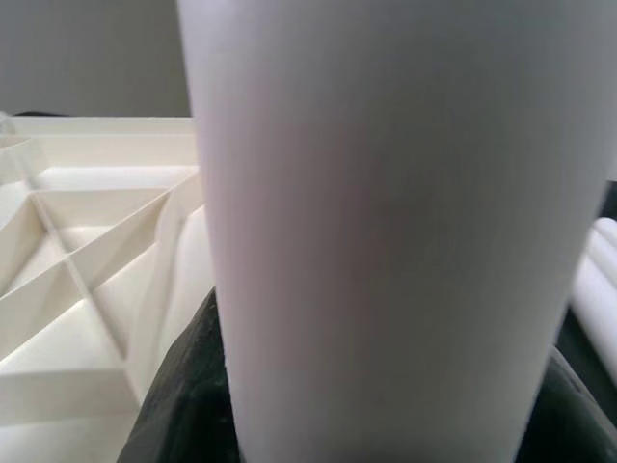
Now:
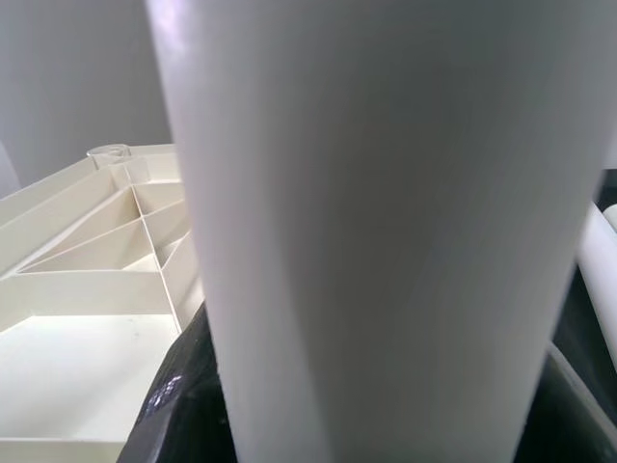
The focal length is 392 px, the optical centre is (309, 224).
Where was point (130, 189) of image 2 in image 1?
[31, 199]
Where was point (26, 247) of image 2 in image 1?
out of view
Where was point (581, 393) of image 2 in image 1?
on the gripper
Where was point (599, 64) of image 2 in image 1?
out of view
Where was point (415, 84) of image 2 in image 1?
out of view
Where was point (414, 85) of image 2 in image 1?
out of view
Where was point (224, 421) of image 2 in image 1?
on the gripper
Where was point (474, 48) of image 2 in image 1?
out of view
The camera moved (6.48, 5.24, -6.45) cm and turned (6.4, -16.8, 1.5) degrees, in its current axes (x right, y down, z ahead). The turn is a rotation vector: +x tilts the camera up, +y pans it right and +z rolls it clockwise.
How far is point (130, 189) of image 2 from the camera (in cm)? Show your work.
Same point in image 1: (31, 199)
Lens distortion: small
Without the rotation = (31, 199) rotated by (-6.4, 16.8, -1.5) degrees = (178, 248)
Parallax in y = 248 − 189 = 59 px
Pixels from centre = 248 − 224 = 24 px
Depth = (focal length × move down − pixels from centre × move ahead) ÷ parallax = (392 × 5.24 − 24 × (-6.45)) ÷ 59 = (2054.08 − (-154.8)) ÷ 59 = 2208.88 ÷ 59 = 37.4 cm
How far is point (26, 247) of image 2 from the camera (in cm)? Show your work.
Same point in image 1: out of view, so can't triangulate
Estimated depth ≈ 29.7 cm
